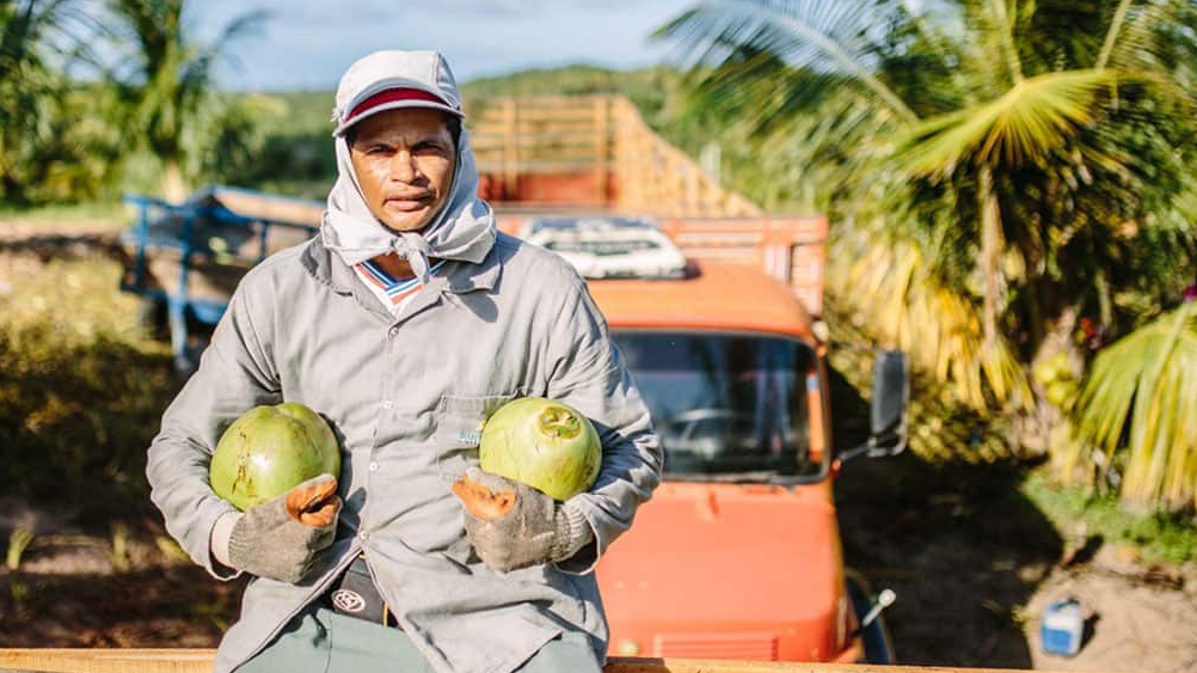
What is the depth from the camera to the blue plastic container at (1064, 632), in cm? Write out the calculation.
Edge pixels: (1061, 600), (1061, 657)
Actual size across the line of sight ≈ 29.5 cm
Apparent size = 657 - 600 = 57 px
Focal length ≈ 1110 px
Depth = focal length * actual size / apparent size = 1110 * 29.5 / 57 = 574.5 cm
